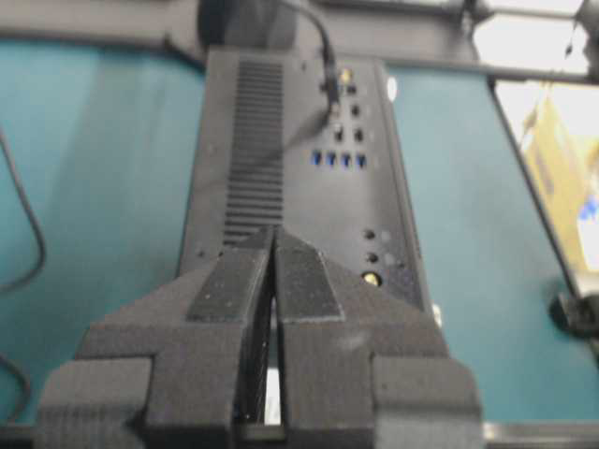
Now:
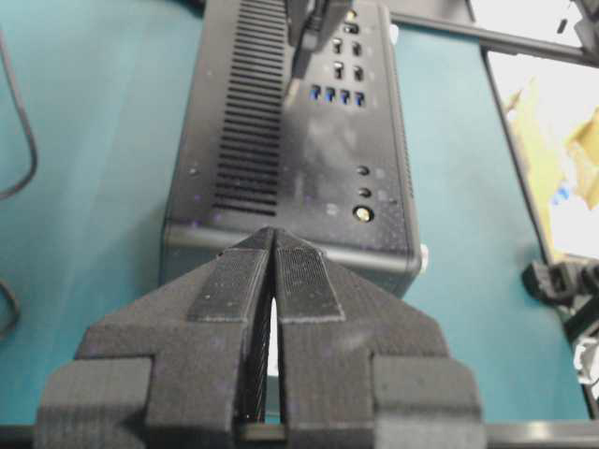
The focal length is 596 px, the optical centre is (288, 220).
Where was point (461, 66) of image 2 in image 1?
[469, 101]
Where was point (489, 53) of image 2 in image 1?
[497, 87]
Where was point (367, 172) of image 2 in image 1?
[372, 236]
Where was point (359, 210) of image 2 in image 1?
[367, 276]
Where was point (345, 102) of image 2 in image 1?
[347, 166]
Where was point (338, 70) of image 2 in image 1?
[338, 134]
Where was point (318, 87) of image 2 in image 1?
[319, 153]
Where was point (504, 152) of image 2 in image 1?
[519, 184]
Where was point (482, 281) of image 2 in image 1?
[507, 319]
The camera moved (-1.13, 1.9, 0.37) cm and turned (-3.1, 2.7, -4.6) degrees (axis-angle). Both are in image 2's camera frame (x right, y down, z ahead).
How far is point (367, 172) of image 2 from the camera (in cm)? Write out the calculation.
In image 1: (372, 236)
Lens distortion: small
With the camera's turn undone = (372, 236) rotated by (3.1, -2.7, 4.6) degrees = (343, 209)
Disparity in y = 209 - 172 = 37 px
Pixels from centre = 209 - 220 = -11 px
Depth = (focal length × move down - pixels from centre × move ahead) / disparity = (596 × 1.9 - (-11) × 0.37) / 37 = (1132.4 - (-4.07)) / 37 = 1136.47 / 37 = 30.7 cm
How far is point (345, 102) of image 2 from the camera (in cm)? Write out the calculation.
In image 1: (347, 166)
Lens distortion: small
With the camera's turn undone = (347, 166) rotated by (3.1, -2.7, 4.6) degrees = (324, 137)
Disparity in y = 137 - 102 = 35 px
Pixels from centre = 137 - 220 = -83 px
Depth = (focal length × move down - pixels from centre × move ahead) / disparity = (596 × 1.9 - (-83) × 0.37) / 35 = (1132.4 - (-30.71)) / 35 = 1163.11 / 35 = 33.2 cm
